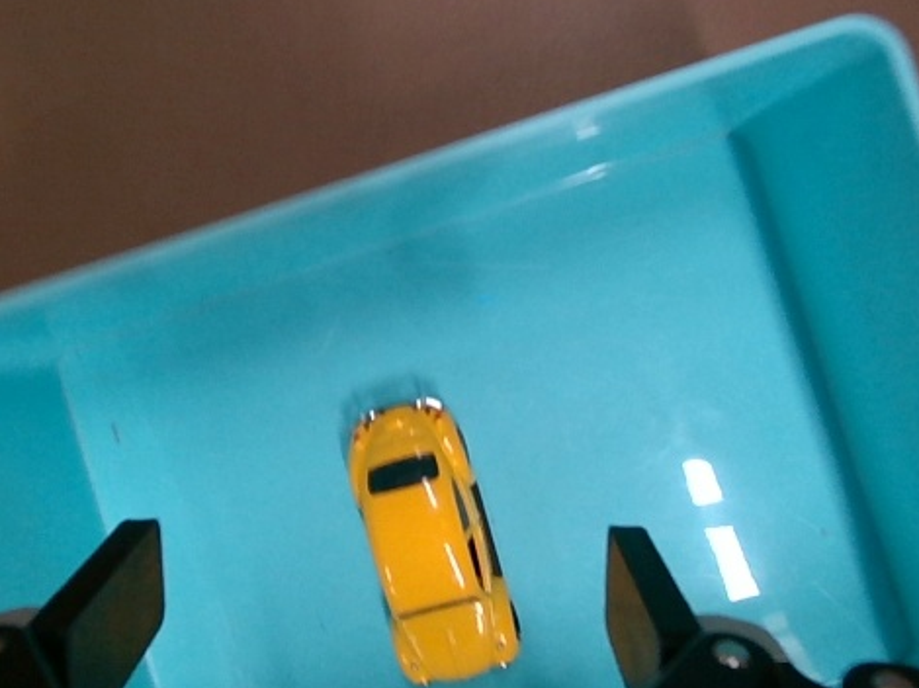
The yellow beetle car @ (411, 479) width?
4.5 cm
